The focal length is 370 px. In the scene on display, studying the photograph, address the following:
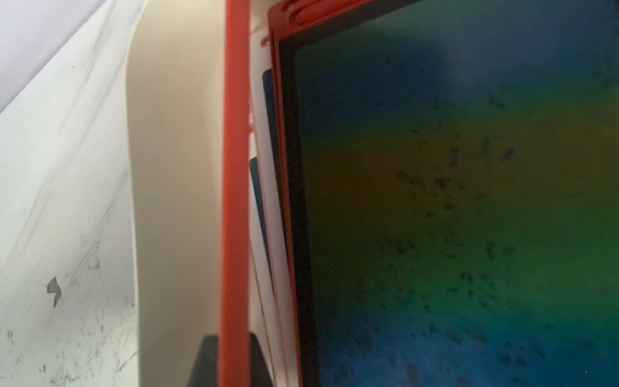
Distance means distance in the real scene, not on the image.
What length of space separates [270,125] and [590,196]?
0.134 metres

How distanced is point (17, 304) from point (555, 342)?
0.507 m

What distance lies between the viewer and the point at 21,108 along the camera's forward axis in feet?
1.472

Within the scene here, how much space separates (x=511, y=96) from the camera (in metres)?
0.162

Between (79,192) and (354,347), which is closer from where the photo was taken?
(354,347)

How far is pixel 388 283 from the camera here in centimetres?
17.7

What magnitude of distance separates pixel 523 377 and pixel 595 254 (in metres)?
0.046

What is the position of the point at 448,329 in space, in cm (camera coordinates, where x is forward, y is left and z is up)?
(16.7, -5.1, -4.7)

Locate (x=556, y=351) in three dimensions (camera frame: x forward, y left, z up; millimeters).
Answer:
(153, -78, -47)

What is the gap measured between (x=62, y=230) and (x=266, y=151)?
11.61 inches

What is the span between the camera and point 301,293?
19.6 centimetres

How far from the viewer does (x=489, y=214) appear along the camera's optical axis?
163 millimetres

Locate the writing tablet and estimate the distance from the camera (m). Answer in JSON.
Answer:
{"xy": [235, 163], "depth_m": 0.073}

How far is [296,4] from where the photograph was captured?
0.207 m

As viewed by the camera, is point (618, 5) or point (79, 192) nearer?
point (618, 5)

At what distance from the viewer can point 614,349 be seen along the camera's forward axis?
0.147 m

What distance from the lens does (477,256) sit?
0.164 m
